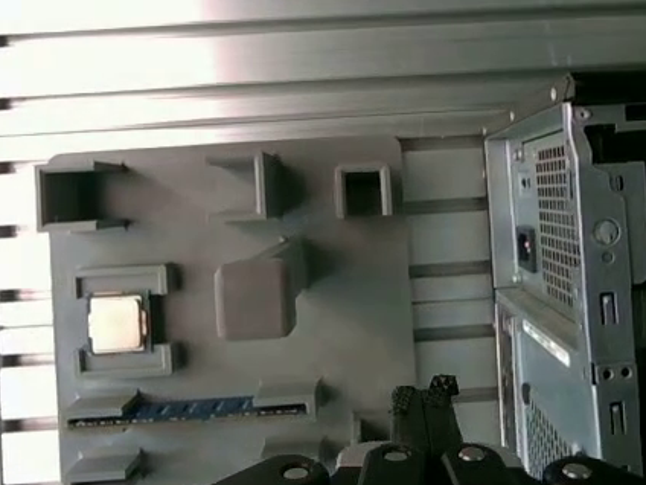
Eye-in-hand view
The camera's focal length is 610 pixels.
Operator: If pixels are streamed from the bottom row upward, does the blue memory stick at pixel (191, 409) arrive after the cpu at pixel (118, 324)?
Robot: No.
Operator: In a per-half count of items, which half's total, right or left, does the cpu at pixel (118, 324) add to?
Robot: Left.
